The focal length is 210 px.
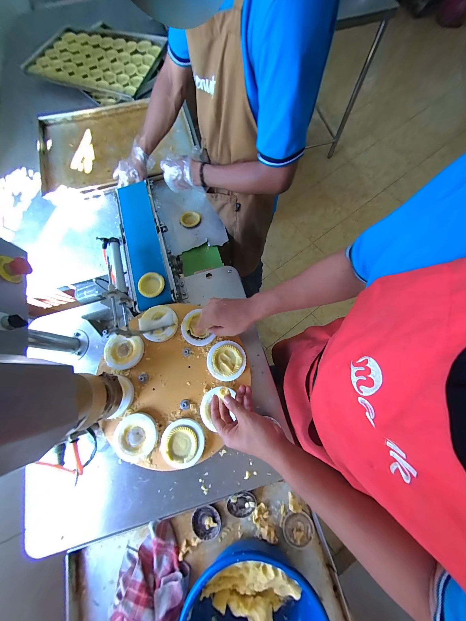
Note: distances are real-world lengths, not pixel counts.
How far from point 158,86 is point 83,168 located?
1.518ft

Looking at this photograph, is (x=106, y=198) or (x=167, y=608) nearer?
(x=167, y=608)

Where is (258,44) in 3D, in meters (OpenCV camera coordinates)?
(0.039, -0.415, 0.328)

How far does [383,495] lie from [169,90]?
0.955 metres

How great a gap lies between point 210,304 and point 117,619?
29.26 inches

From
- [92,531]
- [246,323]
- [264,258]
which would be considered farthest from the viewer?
[264,258]

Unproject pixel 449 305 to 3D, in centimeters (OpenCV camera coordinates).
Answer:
(16.8, -0.4, 16.3)

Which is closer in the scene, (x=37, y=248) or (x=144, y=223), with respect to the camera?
(x=144, y=223)

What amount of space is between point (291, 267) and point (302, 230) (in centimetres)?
30.2

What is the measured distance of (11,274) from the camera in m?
0.427

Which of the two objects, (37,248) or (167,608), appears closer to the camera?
(167,608)

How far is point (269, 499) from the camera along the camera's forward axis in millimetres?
543

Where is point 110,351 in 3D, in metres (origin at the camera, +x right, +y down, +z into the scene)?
(-0.323, 0.108, 0.556)

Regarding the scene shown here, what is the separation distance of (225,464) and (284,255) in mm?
1365

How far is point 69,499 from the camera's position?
0.525m

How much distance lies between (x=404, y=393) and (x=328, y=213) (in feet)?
6.100

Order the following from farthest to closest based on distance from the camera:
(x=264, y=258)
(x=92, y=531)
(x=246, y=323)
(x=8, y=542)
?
(x=264, y=258) → (x=8, y=542) → (x=92, y=531) → (x=246, y=323)

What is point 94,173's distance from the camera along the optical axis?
0.810 metres

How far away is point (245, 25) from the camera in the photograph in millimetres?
314

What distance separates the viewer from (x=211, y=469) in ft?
1.723

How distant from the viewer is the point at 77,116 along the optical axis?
856 millimetres

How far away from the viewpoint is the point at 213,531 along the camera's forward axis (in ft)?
1.725

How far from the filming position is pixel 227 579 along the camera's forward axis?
1.536ft
